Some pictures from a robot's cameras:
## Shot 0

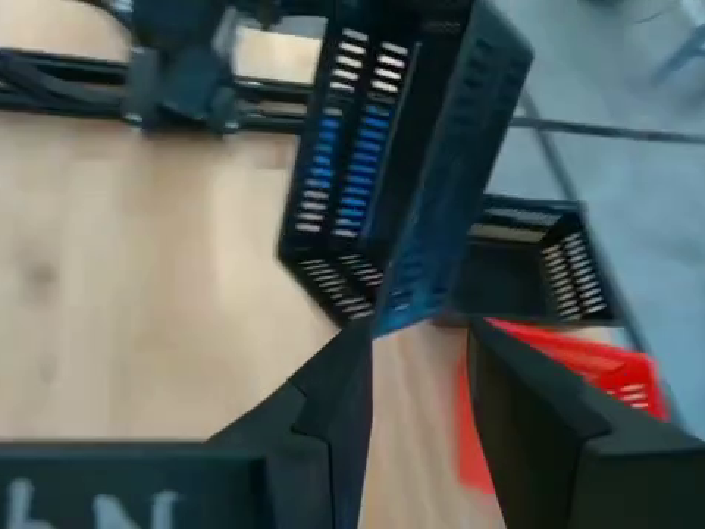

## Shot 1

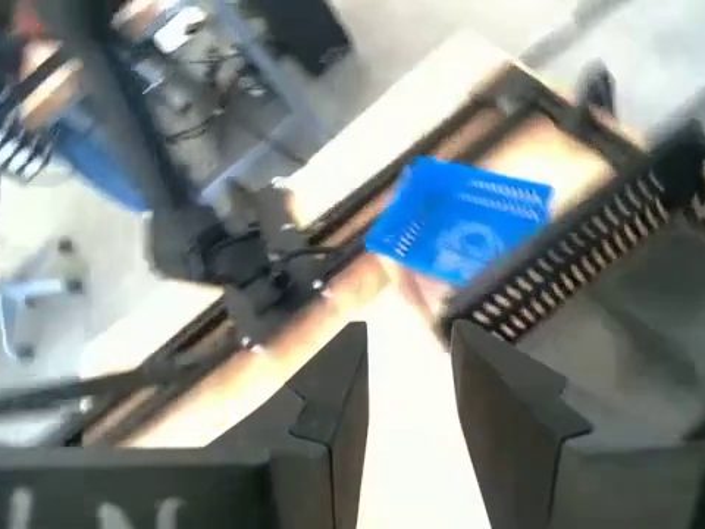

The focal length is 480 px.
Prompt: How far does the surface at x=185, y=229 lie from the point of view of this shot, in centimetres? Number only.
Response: 45.6

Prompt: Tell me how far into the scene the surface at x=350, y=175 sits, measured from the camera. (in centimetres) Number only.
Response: 60.3

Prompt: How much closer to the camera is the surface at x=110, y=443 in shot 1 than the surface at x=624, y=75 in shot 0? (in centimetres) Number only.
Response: 193.4

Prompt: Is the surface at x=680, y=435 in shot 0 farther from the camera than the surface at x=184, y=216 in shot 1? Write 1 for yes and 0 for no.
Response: 0

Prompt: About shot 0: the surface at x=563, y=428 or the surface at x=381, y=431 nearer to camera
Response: surface at x=563, y=428

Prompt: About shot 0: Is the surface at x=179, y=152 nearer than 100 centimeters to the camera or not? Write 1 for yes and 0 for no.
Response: 1

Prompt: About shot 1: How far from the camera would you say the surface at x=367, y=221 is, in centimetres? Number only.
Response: 56.1

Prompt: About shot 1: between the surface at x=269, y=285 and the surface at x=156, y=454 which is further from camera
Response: surface at x=269, y=285

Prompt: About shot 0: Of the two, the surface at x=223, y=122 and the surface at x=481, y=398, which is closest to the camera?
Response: surface at x=481, y=398

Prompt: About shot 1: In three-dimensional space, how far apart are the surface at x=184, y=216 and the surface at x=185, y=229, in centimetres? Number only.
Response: 1.4

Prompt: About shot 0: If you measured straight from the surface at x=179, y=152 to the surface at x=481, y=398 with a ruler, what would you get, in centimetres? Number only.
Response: 53.0

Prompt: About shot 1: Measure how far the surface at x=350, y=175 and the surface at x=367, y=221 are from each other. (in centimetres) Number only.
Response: 7.7

